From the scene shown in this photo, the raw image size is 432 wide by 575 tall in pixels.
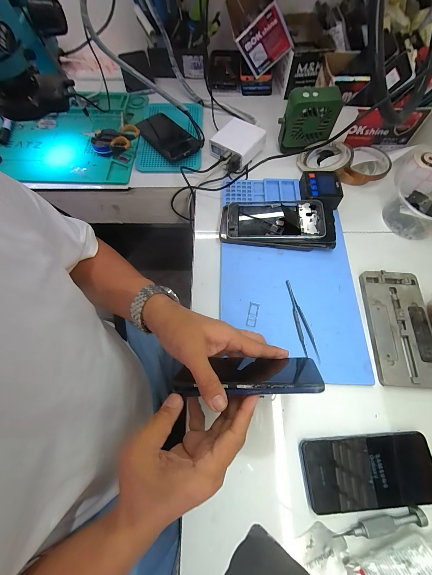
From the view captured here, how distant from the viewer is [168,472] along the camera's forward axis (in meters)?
0.21

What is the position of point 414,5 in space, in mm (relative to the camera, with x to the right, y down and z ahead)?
(412, -584, 511)

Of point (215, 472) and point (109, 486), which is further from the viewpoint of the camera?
point (109, 486)

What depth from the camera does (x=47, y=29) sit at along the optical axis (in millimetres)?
442

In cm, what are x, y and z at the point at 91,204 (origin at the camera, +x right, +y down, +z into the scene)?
(-27.8, -18.7, 55.3)

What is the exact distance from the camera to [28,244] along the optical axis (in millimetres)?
244

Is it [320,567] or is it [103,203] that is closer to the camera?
[320,567]

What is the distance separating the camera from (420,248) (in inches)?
17.74

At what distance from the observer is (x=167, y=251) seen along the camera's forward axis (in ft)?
4.48

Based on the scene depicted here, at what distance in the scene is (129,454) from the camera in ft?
0.71

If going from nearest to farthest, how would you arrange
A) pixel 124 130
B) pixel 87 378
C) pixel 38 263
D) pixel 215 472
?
pixel 215 472
pixel 38 263
pixel 87 378
pixel 124 130

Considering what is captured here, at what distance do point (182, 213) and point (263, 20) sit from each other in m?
0.42

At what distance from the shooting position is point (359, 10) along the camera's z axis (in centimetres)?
53.3

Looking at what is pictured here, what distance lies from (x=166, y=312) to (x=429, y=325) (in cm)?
40.1

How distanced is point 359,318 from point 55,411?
0.42m

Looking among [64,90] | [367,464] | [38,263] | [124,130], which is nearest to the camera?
[38,263]

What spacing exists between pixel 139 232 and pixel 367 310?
4.107 feet

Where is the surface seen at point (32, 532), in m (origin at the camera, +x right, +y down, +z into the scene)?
(-0.166, 0.221, 0.223)

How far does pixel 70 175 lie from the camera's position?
0.52 metres

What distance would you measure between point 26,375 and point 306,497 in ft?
1.10

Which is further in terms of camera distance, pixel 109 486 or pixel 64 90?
pixel 64 90

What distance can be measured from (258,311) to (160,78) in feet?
2.32

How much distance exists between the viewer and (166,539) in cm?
41.5
